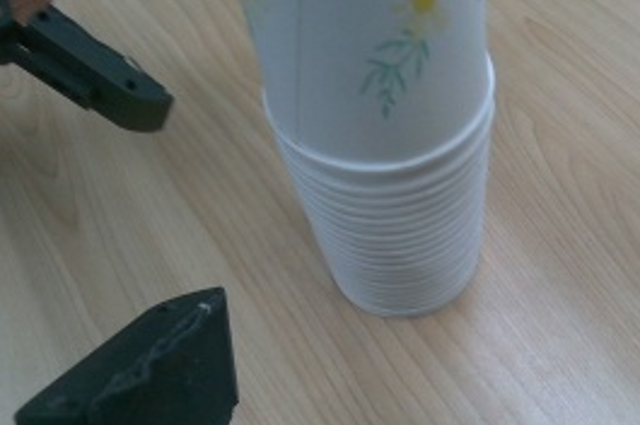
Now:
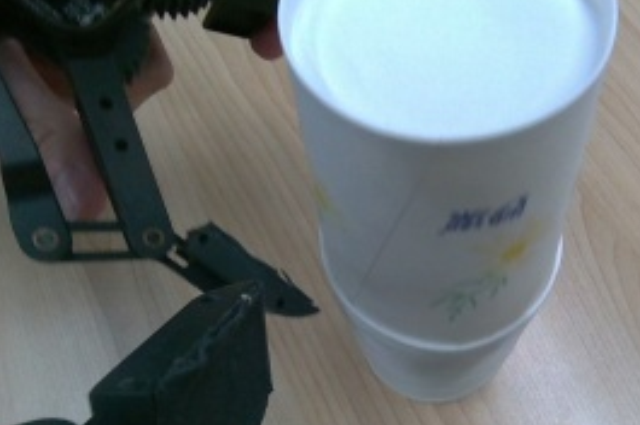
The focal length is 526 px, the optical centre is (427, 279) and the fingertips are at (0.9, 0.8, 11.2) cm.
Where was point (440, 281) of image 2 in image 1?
[361, 48]
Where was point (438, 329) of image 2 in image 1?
[375, 140]
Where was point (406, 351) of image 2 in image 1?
[350, 192]
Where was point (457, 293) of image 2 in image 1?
[381, 65]
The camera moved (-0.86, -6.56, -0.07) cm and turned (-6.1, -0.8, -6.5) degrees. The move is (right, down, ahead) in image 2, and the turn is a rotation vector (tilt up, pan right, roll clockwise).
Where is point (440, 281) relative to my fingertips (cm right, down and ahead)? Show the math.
In image 1: (361, 48)
Lens distortion: small
Corrected for the turn = (361, 48) rotated by (6.1, 0.8, 6.5) degrees = (396, -28)
Disparity in y = -28 − 281 = -309 px
Pixels from centre = -28 − 279 = -307 px
Depth = (focal length × move down − pixels from centre × move ahead) / disparity = (526 × (-6.56) − (-307) × (-0.07)) / (-309) = (-3450.56 − 21.49) / (-309) = -3472.05 / (-309) = 11.2 cm
Right of the camera = (x − centre x) × depth / focal length = (440 − 427) × 11.2 / 526 = 0.3 cm
Down from the camera = (y − centre y) × depth / focal length = (281 − 279) × 11.2 / 526 = 0.0 cm
From the fingertips = (right, down, depth) − fingertips = (0.3, 0.0, 11.2) − (0.9, 0.8, 11.2) = (-0.6, -0.8, 0.0) cm
Is that point where the fingertips would close? yes
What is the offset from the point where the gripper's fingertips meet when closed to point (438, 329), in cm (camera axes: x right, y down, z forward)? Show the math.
In image 1: (375, 140)
Lens distortion: small
Corrected for the turn = (375, 140) rotated by (6.1, 0.8, 6.5) degrees = (401, 74)
Disparity in y = 74 − 329 = -255 px
Pixels from centre = 74 − 279 = -205 px
Depth = (focal length × move down − pixels from centre × move ahead) / disparity = (526 × (-6.56) − (-205) × (-0.07)) / (-255) = (-3450.56 − 14.35) / (-255) = -3464.91 / (-255) = 13.6 cm
Right of the camera = (x − centre x) × depth / focal length = (438 − 427) × 13.6 / 526 = 0.3 cm
Down from the camera = (y − centre y) × depth / focal length = (329 − 279) × 13.6 / 526 = 1.3 cm
From the fingertips = (right, down, depth) − fingertips = (0.3, 1.3, 13.6) − (0.9, 0.8, 11.2) = (-0.6, 0.5, 2.4) cm
Is that point where the fingertips would close? no
